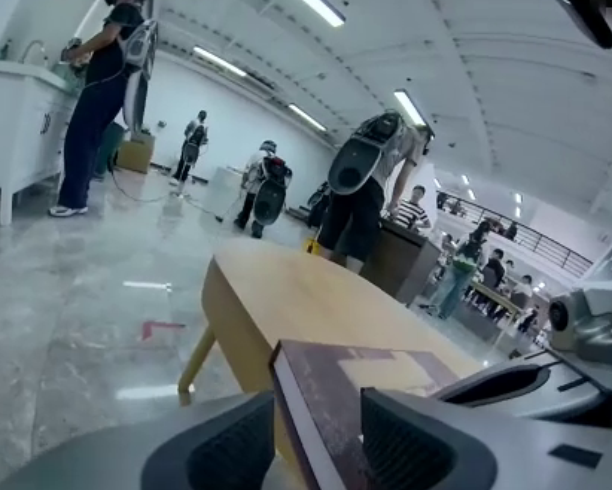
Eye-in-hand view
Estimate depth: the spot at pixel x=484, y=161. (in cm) About 339.4cm
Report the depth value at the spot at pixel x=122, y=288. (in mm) About 805mm
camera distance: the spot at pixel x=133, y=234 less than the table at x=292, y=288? Nope
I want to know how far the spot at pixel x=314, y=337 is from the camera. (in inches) About 10.0in
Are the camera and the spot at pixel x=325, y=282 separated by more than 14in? Yep
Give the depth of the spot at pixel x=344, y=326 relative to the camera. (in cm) About 31.5cm
